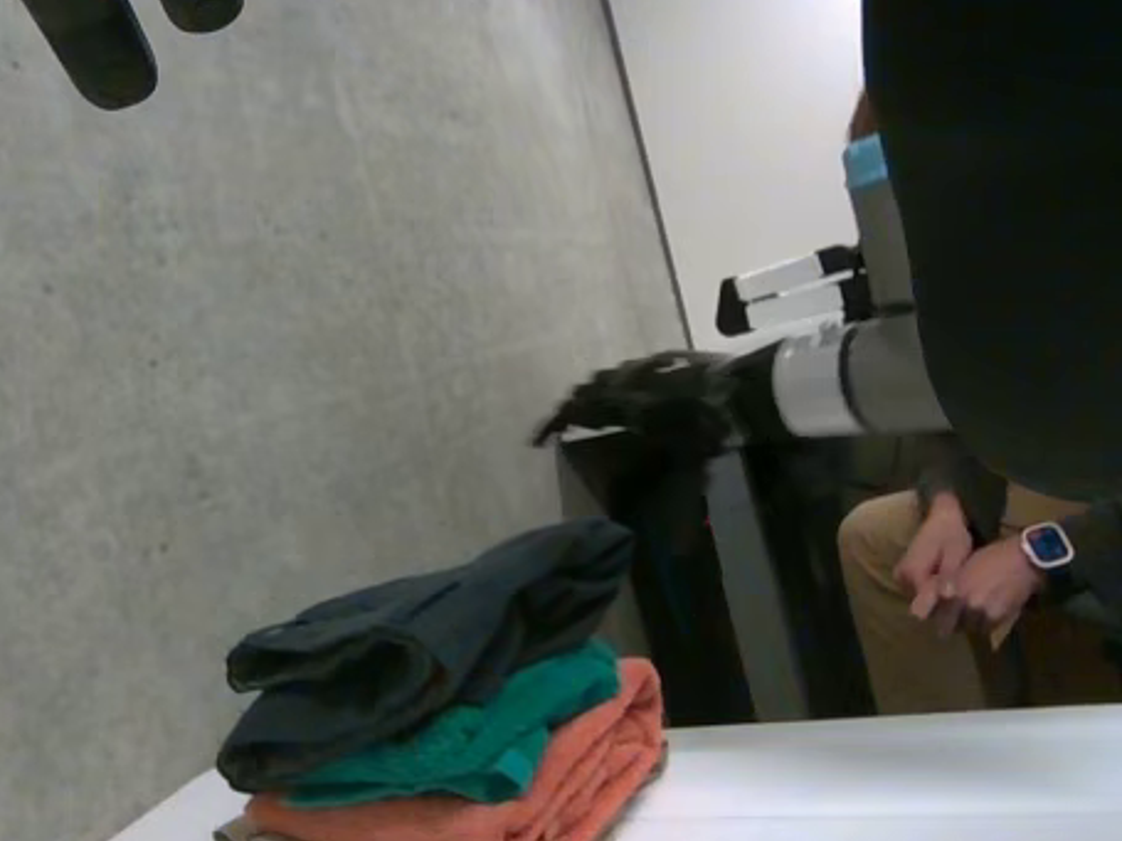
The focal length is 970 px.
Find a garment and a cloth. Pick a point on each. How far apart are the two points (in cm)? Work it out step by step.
Garment: at (479, 750), depth ≈ 52.6 cm
Cloth: at (363, 664), depth ≈ 54.4 cm
Gap across the image ≈ 7.7 cm
Depth gap = 54.4 - 52.6 = 1.8 cm
Distance = √(gap across the image² + depth gap²) = √(7.7² + 1.8²) = 7.9 cm
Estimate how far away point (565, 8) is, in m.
2.512
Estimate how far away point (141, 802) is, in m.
0.828
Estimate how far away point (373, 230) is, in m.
1.397
